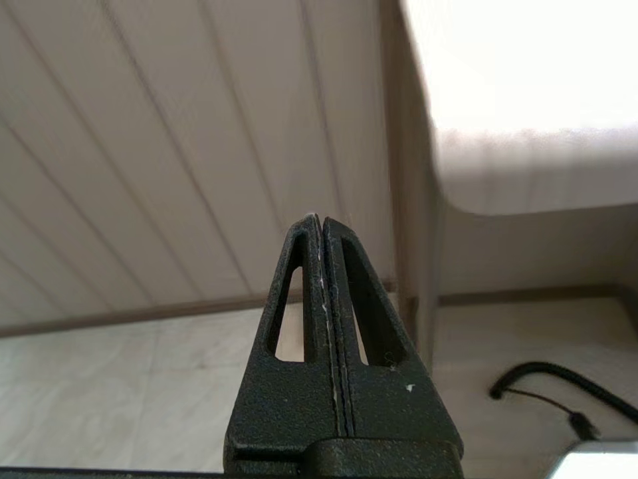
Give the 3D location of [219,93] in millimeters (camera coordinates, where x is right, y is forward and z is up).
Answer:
(-156, 666, 227)

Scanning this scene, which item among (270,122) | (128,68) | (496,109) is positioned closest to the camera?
(496,109)

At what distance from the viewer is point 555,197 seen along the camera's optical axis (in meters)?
0.278

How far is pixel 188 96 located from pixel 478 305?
29.62 inches

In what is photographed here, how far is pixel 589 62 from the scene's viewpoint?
9.32 inches

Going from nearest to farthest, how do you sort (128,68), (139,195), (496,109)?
(496,109) → (128,68) → (139,195)

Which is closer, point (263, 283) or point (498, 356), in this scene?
point (498, 356)

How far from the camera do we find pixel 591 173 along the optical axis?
0.855 ft

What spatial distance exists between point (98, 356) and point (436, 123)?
116.9cm

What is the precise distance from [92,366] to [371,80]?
3.310 ft

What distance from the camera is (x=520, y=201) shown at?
0.280m

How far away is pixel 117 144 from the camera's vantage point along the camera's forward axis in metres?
0.745

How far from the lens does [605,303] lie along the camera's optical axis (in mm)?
954

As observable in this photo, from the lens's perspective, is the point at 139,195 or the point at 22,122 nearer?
the point at 22,122

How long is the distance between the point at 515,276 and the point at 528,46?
2.704 ft

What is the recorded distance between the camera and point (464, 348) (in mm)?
953

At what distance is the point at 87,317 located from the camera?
48.35 inches

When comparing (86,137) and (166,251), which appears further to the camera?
(166,251)

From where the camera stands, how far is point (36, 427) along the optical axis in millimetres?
1028

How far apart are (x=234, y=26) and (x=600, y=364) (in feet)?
2.984

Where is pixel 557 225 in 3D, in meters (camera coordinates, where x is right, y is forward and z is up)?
(0.444, 0.847, 0.026)

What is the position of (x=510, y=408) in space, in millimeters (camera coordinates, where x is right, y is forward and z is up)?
(374, 874, -333)

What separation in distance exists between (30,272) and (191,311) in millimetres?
432
